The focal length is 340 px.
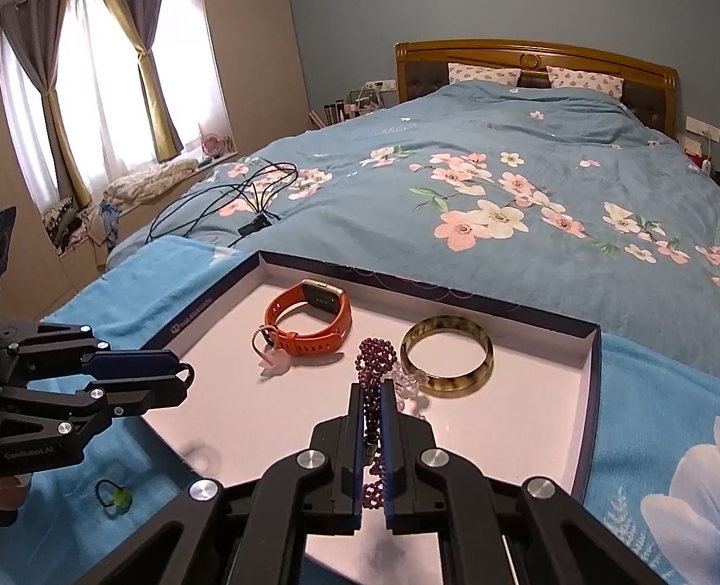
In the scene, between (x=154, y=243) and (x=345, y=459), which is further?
(x=154, y=243)

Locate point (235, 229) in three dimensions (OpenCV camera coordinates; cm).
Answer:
(-27.3, -14.1, 71.3)

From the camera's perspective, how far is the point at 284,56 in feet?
7.434

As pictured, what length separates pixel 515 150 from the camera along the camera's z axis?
0.751m

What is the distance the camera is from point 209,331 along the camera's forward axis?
0.281 m

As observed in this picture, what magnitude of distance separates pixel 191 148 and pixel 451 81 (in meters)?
1.909

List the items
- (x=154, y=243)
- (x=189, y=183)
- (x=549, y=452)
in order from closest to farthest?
(x=549, y=452)
(x=154, y=243)
(x=189, y=183)

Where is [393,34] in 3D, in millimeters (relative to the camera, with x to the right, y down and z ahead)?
(215, -1797, 1884)

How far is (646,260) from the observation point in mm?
393

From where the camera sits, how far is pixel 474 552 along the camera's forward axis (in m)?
0.045

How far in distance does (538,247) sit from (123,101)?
8.707 ft

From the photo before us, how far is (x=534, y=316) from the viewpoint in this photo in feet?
0.668

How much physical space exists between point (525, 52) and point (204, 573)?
2240mm

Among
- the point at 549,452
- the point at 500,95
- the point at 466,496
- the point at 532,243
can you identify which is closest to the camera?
the point at 466,496

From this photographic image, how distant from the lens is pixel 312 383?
8.63 inches

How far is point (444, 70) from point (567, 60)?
76.3 centimetres

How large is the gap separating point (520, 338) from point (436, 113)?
4.680 ft

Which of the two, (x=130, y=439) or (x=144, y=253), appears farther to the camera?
(x=144, y=253)

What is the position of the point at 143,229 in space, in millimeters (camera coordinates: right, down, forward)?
(-676, -205, 907)

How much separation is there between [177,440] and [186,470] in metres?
0.026

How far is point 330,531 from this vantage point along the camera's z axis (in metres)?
0.064

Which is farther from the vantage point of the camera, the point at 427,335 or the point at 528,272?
the point at 528,272

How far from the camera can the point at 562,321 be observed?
0.193 metres
